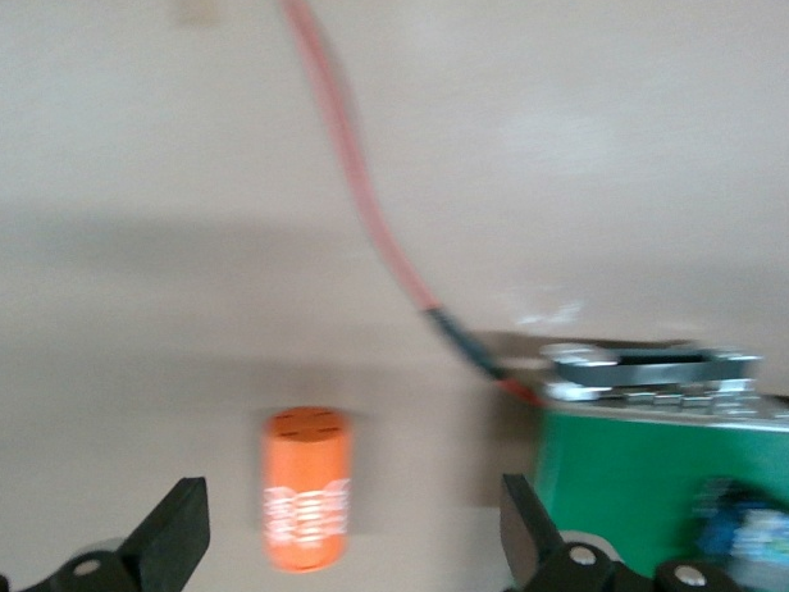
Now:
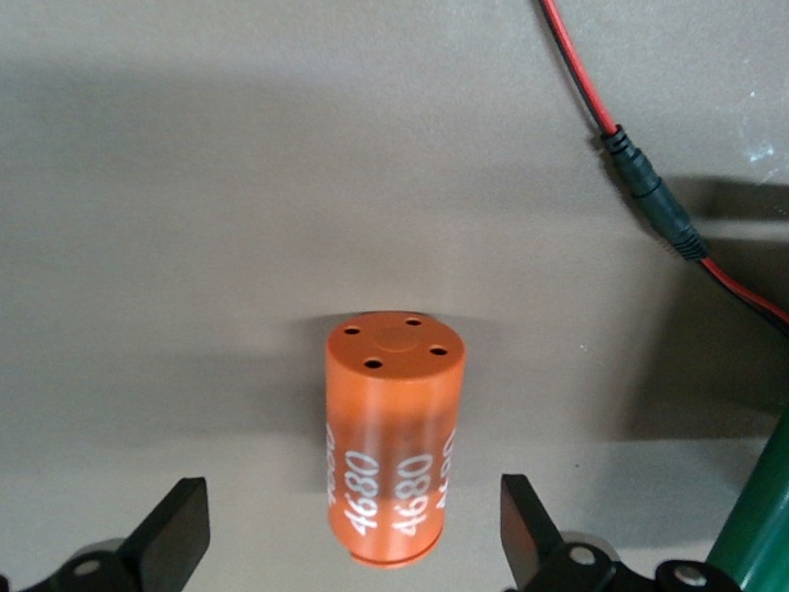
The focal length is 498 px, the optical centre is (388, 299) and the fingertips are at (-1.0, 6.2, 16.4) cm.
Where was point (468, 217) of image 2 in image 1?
[356, 351]
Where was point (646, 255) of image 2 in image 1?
[469, 378]
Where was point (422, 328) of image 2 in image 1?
[328, 416]
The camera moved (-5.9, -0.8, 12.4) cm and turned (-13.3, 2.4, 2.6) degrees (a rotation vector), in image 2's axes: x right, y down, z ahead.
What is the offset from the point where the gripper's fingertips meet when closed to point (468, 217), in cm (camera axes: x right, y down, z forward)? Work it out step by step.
In image 1: (356, 351)
Lens distortion: small
With the camera's turn undone = (356, 351) rotated by (13.3, -2.4, -2.6) degrees = (335, 237)
Shift in x = 335 - 468 = -133 px
Pixels from centre = 335 - 388 = -53 px
Depth = (focal length * move right - pixels from centre * move ahead) / shift = (498 * (-5.9) - (-53) * 12.4) / (-133) = (-2938.2 - (-657.2)) / (-133) = -2281 / (-133) = 17.2 cm
Right of the camera = (x - centre x) * depth / focal length = (468 - 388) * 17.2 / 498 = 2.8 cm
Down from the camera = (y - centre y) * depth / focal length = (217 - 299) * 17.2 / 498 = -2.8 cm
Offset = (right, down, depth) - fingertips = (2.8, -2.8, 17.2) - (-1.0, 6.2, 16.4) = (3.8, -9.0, 0.8) cm
Between the fingers? no
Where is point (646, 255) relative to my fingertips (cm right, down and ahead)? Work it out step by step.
In image 1: (469, 378)
Lens distortion: small
With the camera's turn undone = (469, 378) rotated by (13.3, -2.4, -2.6) degrees = (448, 258)
Shift in x = 448 - 646 = -198 px
Pixels from centre = 448 - 388 = 60 px
Depth = (focal length * move right - pixels from centre * move ahead) / shift = (498 * (-5.9) - 60 * 12.4) / (-198) = (-2938.2 - 744) / (-198) = -3682.2 / (-198) = 18.6 cm
Right of the camera = (x - centre x) * depth / focal length = (646 - 388) * 18.6 / 498 = 9.6 cm
Down from the camera = (y - centre y) * depth / focal length = (255 - 299) * 18.6 / 498 = -1.6 cm
Offset = (right, down, depth) - fingertips = (9.6, -1.6, 18.6) - (-1.0, 6.2, 16.4) = (10.6, -7.8, 2.2) cm
Between the fingers? no
